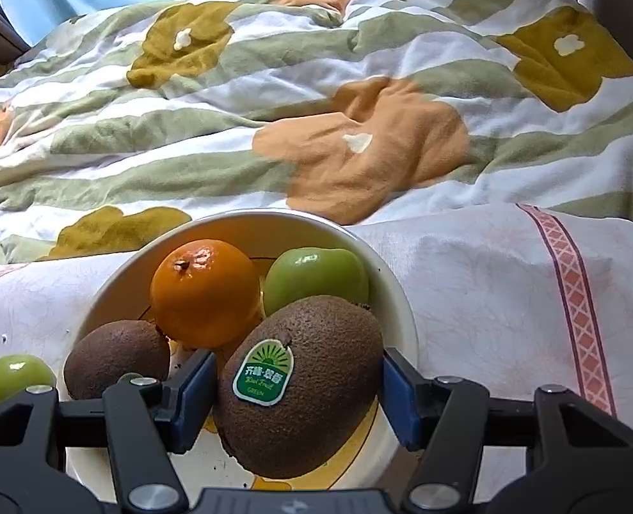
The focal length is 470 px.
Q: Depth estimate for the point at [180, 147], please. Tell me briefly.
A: Estimated at 679mm.
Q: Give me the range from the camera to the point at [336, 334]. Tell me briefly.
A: Roughly 130mm from the viewpoint.
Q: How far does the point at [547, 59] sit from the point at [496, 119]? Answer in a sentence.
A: The distance is about 187mm.
